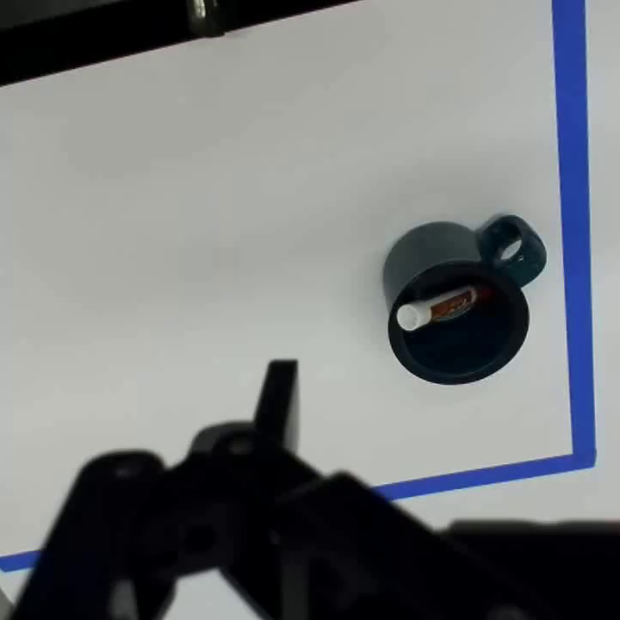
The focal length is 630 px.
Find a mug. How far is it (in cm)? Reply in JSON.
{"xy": [456, 269], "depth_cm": 44.0}
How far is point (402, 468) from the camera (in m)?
0.655
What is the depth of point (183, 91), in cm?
46.1
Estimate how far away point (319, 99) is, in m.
0.471
